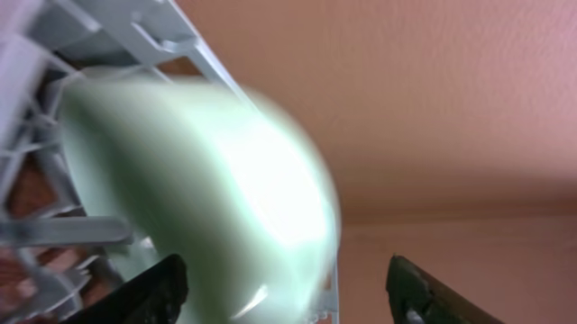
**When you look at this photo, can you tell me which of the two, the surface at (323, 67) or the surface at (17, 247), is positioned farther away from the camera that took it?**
surface at (323, 67)

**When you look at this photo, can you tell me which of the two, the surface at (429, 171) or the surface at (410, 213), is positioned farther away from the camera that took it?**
surface at (410, 213)

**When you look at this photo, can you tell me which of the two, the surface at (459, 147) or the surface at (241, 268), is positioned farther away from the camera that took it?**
surface at (459, 147)

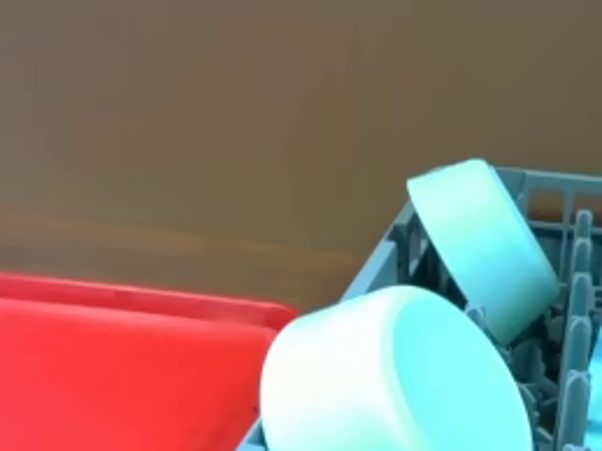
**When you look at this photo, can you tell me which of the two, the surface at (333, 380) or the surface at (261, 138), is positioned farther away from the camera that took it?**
surface at (261, 138)

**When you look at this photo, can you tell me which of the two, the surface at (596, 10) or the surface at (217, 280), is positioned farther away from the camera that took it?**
surface at (217, 280)

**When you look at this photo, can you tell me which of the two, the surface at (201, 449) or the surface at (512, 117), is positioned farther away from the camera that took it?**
surface at (512, 117)

